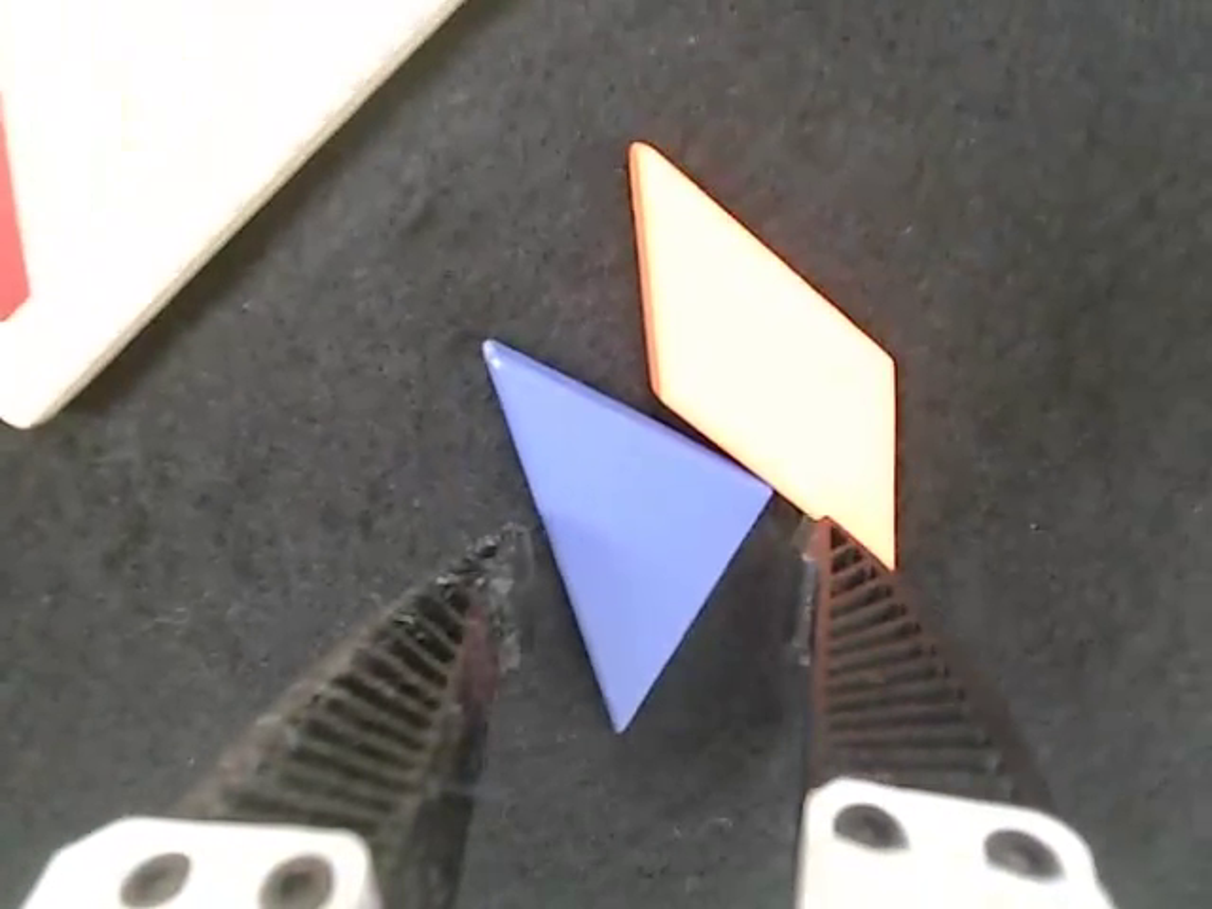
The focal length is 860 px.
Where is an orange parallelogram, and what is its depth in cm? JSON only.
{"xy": [758, 362], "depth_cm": 12.7}
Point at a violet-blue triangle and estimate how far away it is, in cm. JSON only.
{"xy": [635, 500], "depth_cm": 12.6}
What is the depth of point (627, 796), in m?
0.151
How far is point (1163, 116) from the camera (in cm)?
12.4
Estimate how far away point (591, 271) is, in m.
0.122
